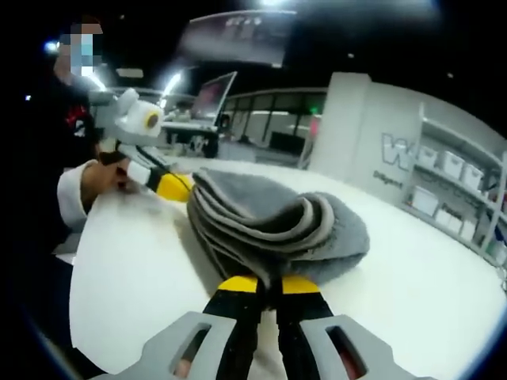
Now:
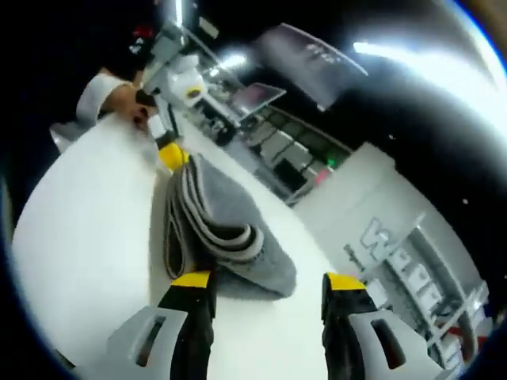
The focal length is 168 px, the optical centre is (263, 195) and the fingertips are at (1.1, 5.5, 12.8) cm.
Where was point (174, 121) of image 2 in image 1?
[152, 157]
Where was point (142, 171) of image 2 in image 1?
[157, 226]
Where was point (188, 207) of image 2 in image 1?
[222, 223]
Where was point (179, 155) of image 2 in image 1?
[178, 183]
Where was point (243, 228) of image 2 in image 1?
[301, 205]
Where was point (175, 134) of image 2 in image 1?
[160, 167]
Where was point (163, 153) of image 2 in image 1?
[161, 191]
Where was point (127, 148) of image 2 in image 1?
[130, 214]
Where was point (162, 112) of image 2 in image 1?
[135, 156]
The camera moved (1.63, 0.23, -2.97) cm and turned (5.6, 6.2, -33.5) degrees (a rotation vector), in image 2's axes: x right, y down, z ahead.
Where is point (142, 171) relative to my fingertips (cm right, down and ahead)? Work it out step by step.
In image 1: (157, 226)
Lens distortion: too large to triangulate
Depth: about 19.2 cm
Right of the camera: about -17.1 cm
Down from the camera: about -3.5 cm
From the fingertips = (right, down, depth) - fingertips = (-17.1, -3.5, 19.2) - (1.1, 5.5, 12.8) = (-18.2, -9.0, 6.4) cm
Between the fingers? no
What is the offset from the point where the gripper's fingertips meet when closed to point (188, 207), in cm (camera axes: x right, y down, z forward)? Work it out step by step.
In image 1: (222, 223)
Lens distortion: small
With the camera's turn undone = (222, 223) rotated by (-5.6, -6.2, 33.5) degrees = (188, 206)
Parallax in y = 206 - 207 = -1 px, too small to triangulate
Depth: about 16.3 cm
Right of the camera: about -7.8 cm
Down from the camera: about 1.2 cm
From the fingertips = (right, down, depth) - fingertips = (-7.8, 1.2, 16.3) - (1.1, 5.5, 12.8) = (-8.9, -4.3, 3.5) cm
Between the fingers? no
